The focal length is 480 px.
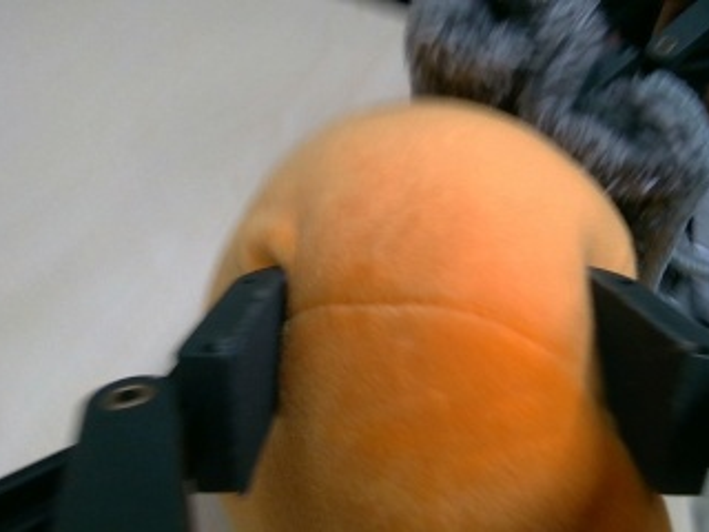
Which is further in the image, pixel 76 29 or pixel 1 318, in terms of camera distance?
pixel 76 29

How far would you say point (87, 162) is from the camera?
0.823ft

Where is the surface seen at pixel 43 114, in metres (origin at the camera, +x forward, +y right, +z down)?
(0.272, -0.169, -0.083)

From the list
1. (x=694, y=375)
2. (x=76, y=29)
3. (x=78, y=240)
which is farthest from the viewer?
(x=76, y=29)

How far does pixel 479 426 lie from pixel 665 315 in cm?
3.5

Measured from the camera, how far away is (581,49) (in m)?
0.122

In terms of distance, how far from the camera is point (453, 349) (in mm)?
79

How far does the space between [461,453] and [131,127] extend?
26.6 centimetres

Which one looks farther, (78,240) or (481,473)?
(78,240)

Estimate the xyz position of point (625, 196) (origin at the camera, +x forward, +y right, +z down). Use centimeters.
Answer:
(12.8, 7.5, -1.9)

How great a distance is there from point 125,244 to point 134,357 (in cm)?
5.9

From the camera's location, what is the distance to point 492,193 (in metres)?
0.090

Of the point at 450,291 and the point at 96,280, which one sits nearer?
the point at 450,291

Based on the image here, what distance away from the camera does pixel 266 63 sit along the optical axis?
0.342m

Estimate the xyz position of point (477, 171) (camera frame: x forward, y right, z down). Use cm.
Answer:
(9.2, 2.4, -1.8)

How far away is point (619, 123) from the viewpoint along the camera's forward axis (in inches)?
4.94

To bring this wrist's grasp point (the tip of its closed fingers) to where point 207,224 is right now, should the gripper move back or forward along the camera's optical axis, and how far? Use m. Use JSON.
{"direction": "forward", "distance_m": 0.121}

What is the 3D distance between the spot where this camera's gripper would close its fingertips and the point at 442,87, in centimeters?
6.0

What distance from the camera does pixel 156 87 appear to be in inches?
11.95

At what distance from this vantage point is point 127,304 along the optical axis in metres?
0.199

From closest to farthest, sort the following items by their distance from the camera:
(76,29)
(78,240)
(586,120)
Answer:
(586,120) < (78,240) < (76,29)

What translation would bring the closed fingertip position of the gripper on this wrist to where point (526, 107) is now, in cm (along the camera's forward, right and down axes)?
(1.5, 2.9, -5.1)

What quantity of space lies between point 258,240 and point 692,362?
0.079 m

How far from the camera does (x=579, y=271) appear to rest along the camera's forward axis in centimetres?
9.0

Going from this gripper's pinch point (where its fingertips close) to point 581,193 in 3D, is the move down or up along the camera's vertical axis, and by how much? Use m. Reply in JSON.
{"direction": "up", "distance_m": 0.023}
